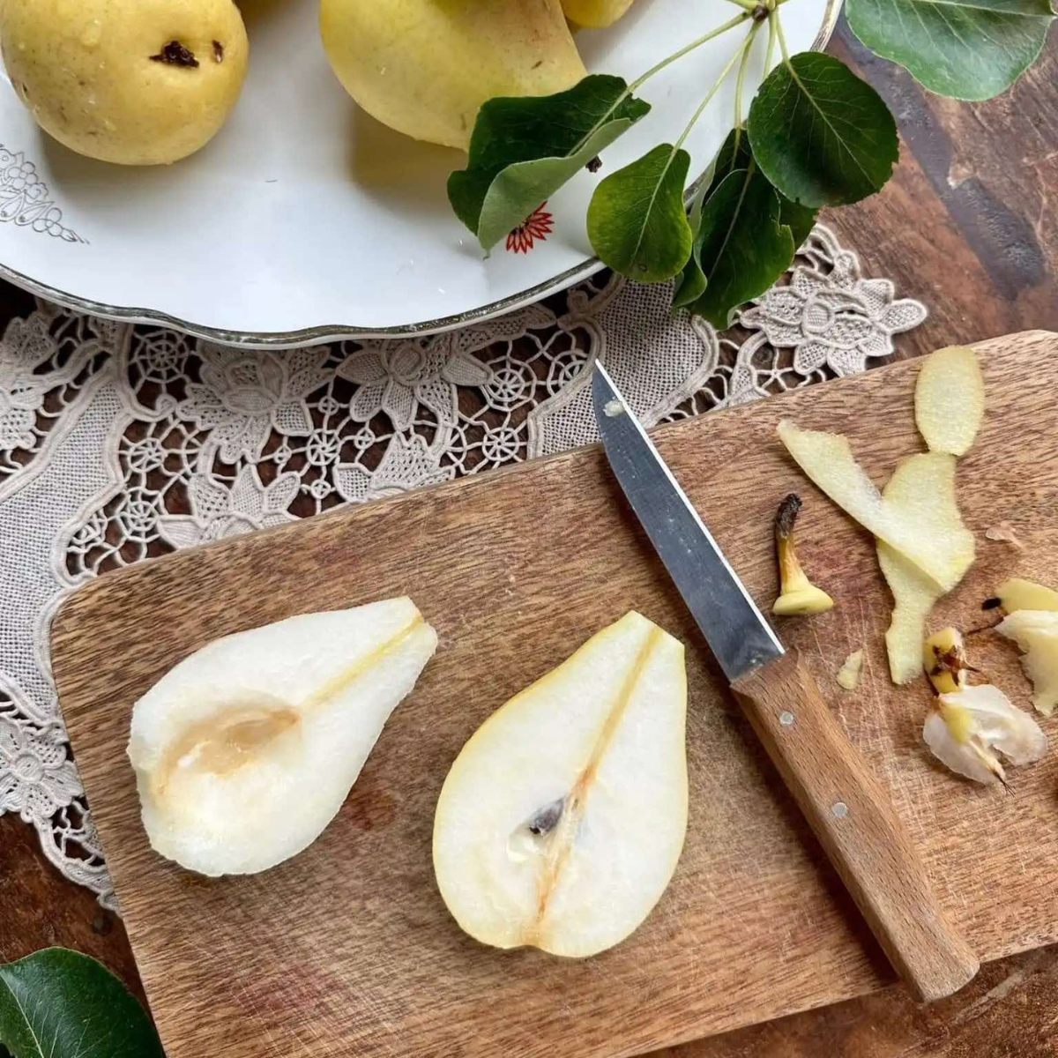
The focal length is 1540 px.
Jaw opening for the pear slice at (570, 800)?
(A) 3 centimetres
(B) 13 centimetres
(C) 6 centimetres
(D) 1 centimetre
C
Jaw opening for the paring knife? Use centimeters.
2 centimetres
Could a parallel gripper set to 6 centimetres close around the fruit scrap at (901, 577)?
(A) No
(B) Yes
B
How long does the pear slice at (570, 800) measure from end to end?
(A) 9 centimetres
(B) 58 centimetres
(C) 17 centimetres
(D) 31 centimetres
A
